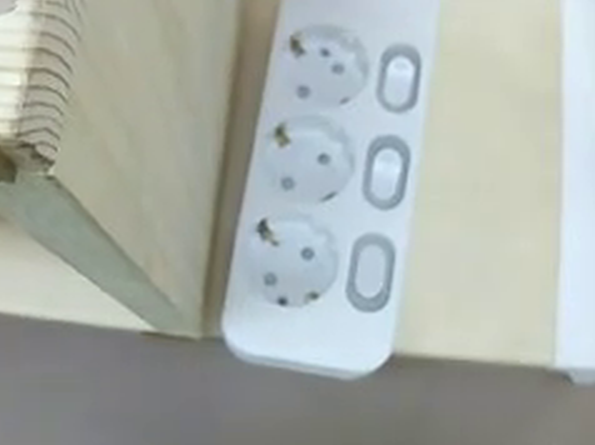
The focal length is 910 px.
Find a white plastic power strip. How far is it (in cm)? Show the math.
Pixel: (336, 163)
Edges: (257, 118), (420, 145)
Size in pixels = sqrt((420 - 257)^2 + (145 - 118)^2) = 165 px
Actual size ≈ 6.9 cm
Depth = focal length * actual size / size in pixels = 910 * 6.9 / 165 = 38.1 cm
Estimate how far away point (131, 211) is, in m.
0.183
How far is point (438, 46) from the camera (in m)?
0.421
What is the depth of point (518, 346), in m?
0.390
